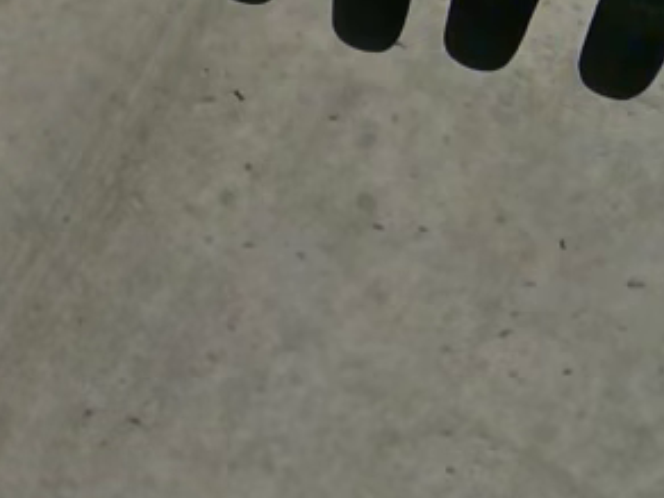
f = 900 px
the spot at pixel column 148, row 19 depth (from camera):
71.0 centimetres.
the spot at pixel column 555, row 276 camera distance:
67.4 centimetres.
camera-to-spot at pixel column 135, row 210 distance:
69.5 centimetres.
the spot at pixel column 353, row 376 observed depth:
67.3 centimetres.
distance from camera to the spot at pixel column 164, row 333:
68.4 centimetres.
